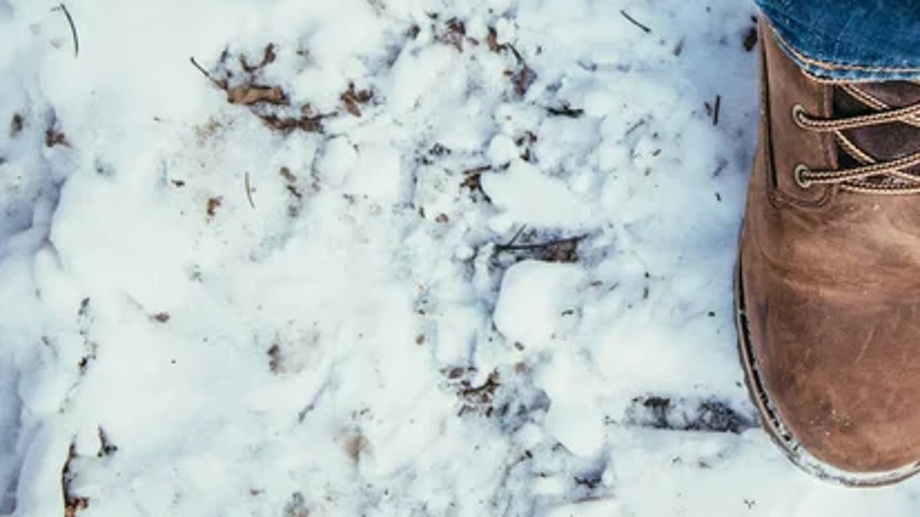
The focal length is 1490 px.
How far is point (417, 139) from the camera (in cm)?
68.8
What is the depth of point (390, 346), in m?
0.678
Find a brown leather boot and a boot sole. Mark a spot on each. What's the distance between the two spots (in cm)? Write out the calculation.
Brown leather boot: pixel (881, 259), depth ≈ 60.2 cm
Boot sole: pixel (796, 444), depth ≈ 63.0 cm
Offset in the image plane ≈ 8.5 cm
Depth offset = 63.0 - 60.2 = 2.8 cm
Total distance = sqrt(offset in the image plane^2 + depth offset^2) = sqrt(8.5^2 + 2.8^2) = 8.9 cm
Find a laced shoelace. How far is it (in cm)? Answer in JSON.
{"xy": [914, 116], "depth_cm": 57.3}
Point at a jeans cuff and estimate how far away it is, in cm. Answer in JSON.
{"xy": [892, 61], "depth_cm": 52.9}
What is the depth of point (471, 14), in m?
0.691
